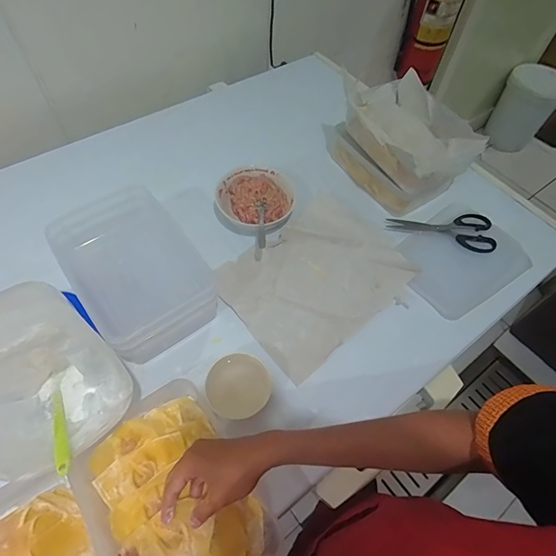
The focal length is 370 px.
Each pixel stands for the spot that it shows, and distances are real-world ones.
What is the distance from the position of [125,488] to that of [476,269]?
0.630 metres

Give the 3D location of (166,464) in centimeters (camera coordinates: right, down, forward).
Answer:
(-14.2, 23.6, 47.3)

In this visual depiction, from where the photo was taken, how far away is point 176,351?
0.585 meters

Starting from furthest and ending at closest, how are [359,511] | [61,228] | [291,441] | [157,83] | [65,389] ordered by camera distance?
[157,83], [61,228], [65,389], [359,511], [291,441]

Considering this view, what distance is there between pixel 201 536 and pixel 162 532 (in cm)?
4.3

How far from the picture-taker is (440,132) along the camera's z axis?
28.51 inches

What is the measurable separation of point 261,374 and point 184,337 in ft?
0.450

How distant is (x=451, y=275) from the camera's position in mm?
630

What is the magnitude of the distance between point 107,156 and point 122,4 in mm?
316

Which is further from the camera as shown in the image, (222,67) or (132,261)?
(222,67)

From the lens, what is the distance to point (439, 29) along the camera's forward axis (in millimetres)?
1349

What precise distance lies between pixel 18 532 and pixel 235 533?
243 mm

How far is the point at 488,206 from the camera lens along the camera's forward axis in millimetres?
752

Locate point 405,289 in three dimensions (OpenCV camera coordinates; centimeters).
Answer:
(21.9, 1.9, 64.1)

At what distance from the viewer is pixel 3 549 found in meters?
0.408

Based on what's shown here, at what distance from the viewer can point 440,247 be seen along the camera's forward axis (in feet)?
2.237

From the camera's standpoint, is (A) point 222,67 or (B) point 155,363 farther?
(A) point 222,67

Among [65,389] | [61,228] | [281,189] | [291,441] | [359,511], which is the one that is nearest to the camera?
[291,441]

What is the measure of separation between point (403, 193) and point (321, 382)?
377 mm

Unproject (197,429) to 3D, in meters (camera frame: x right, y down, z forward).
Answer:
(-0.109, 0.206, 0.509)

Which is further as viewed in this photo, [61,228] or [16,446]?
[61,228]

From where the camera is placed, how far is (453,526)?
31.7 cm

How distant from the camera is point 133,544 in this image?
1.333 feet
